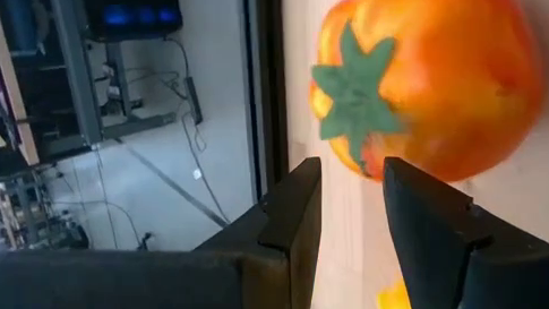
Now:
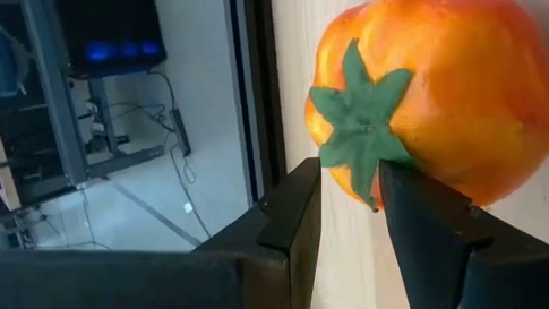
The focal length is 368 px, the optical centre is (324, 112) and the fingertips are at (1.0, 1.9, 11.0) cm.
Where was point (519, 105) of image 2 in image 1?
[500, 78]
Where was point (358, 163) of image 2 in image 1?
[354, 133]
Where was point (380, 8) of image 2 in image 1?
out of view
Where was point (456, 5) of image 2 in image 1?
out of view
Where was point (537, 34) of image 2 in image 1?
[519, 15]
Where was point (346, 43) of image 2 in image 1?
[343, 23]
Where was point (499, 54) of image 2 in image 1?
[478, 33]
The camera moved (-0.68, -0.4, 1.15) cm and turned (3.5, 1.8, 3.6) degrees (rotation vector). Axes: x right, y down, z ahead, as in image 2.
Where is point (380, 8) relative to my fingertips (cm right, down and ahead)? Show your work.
In image 1: out of view, so can't triangulate
Depth: about 11.0 cm
Right of the camera = (x - centre x) * depth / focal length = (380 - 324) * 11.0 / 368 = 1.7 cm
Down from the camera = (y - centre y) * depth / focal length = (8 - 112) * 11.0 / 368 = -3.1 cm
Offset = (right, down, depth) - fingertips = (1.7, -3.1, 11.0) - (1.0, 1.9, 11.0) = (0.7, -5.0, 0.0) cm
Between the fingers? no
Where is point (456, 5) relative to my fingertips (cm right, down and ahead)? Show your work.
In image 1: out of view, so can't triangulate
Depth: about 10.3 cm
Right of the camera = (x - centre x) * depth / focal length = (456 - 324) * 10.3 / 368 = 3.7 cm
Down from the camera = (y - centre y) * depth / focal length = (5 - 112) * 10.3 / 368 = -3.0 cm
Offset = (right, down, depth) - fingertips = (3.7, -3.0, 10.3) - (1.0, 1.9, 11.0) = (2.7, -4.9, -0.7) cm
Between the fingers? no
